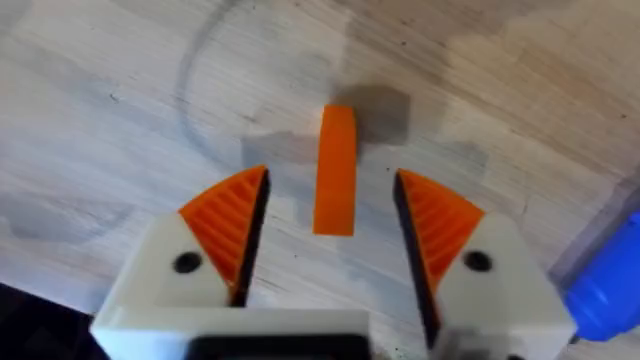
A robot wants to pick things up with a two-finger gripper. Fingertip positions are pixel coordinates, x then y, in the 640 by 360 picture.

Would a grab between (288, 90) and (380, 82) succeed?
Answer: No

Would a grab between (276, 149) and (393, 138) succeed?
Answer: Yes

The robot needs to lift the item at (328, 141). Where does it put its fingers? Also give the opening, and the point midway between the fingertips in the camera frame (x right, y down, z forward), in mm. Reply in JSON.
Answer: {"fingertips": [[296, 168], [374, 172]], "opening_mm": 40, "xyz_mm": [6, -2, 189]}

